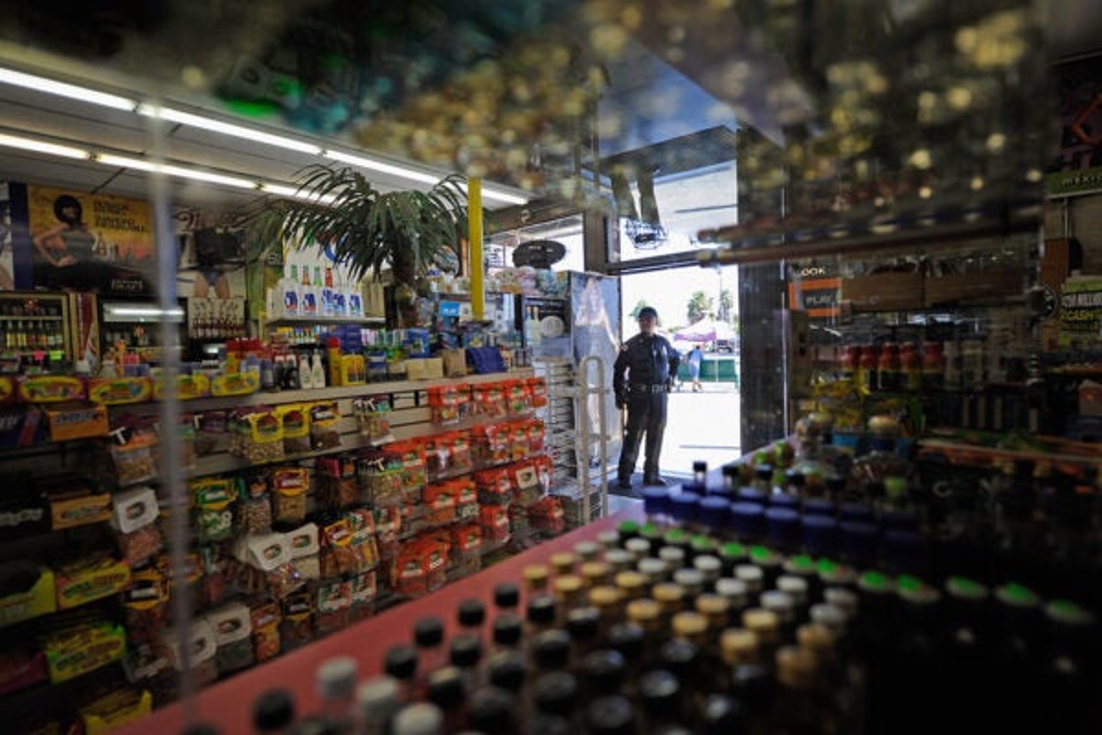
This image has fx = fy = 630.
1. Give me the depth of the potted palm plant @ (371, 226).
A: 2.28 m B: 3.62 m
B
